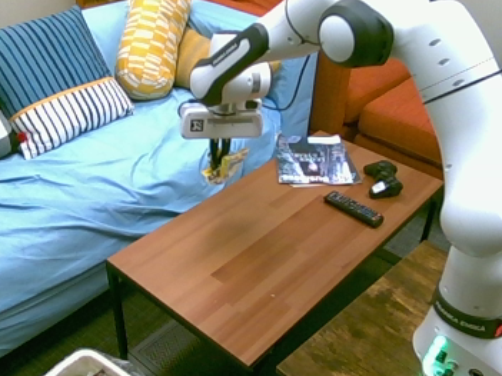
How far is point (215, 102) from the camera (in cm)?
116.4
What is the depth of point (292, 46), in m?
1.012
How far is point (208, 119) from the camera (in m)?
1.343
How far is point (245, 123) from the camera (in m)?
1.365
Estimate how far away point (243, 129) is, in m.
1.372
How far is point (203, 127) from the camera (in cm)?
134.9
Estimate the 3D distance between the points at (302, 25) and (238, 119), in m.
0.422
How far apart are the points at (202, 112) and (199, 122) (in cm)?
2.7
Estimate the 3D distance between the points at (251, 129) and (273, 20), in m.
0.393
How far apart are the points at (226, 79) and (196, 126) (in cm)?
25.3
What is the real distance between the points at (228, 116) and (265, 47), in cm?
32.5
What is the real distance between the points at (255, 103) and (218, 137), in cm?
12.4
